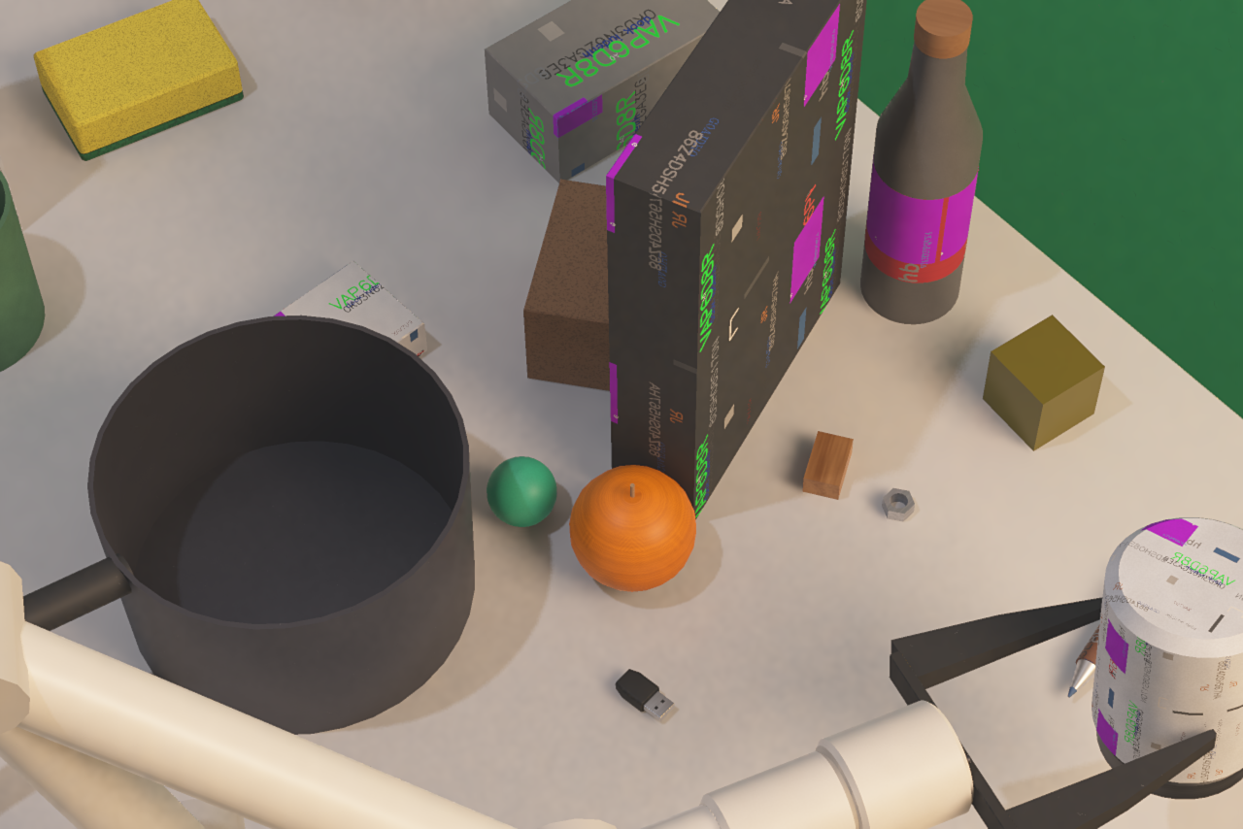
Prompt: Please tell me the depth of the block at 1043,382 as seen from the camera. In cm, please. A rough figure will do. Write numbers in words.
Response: One hundred fifty-one centimetres

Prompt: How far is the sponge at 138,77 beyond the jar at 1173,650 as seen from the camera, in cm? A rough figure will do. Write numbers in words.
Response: Forty-six centimetres

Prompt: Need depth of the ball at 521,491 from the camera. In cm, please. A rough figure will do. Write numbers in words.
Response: One hundred forty-eight centimetres

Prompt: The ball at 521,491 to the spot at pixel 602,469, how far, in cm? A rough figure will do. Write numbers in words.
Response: Seven centimetres

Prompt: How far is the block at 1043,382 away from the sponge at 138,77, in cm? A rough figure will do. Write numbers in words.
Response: Sixty centimetres

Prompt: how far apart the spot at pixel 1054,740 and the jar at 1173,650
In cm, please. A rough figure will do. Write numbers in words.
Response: Twenty-four centimetres

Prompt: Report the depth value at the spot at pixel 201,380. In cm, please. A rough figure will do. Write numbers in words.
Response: One hundred forty-seven centimetres

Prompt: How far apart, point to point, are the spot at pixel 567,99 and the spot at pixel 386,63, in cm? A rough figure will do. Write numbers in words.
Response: Sixteen centimetres

